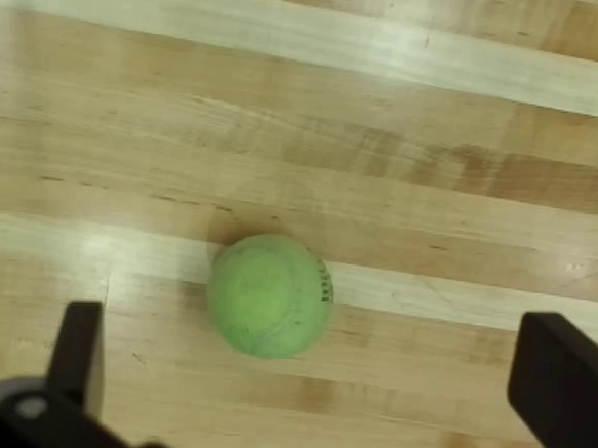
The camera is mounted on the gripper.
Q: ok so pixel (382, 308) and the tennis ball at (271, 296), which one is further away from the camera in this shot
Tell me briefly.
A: It would be pixel (382, 308).
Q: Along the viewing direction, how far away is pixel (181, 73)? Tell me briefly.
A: Pixel (181, 73) sits about 37.1 centimeters away.
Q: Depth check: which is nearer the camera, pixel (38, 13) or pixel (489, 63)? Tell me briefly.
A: Pixel (38, 13) is closer.
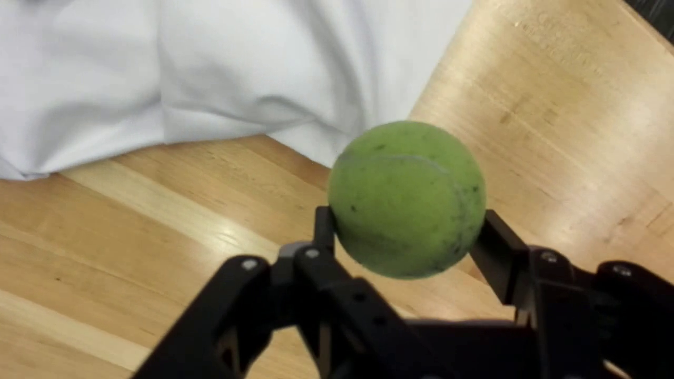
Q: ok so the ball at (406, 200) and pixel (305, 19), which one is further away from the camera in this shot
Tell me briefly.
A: It would be pixel (305, 19).
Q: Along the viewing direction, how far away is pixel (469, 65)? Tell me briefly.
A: Pixel (469, 65) sits about 25.6 centimeters away.
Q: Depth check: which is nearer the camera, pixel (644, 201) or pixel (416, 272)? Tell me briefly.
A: Pixel (416, 272) is closer.
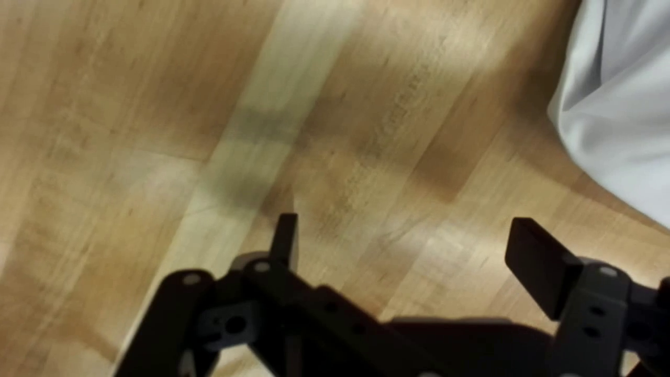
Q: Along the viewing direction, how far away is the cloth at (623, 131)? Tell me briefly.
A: The cloth at (623, 131) sits about 14.8 centimeters away.
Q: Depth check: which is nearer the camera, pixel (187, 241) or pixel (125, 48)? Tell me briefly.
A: Pixel (125, 48) is closer.
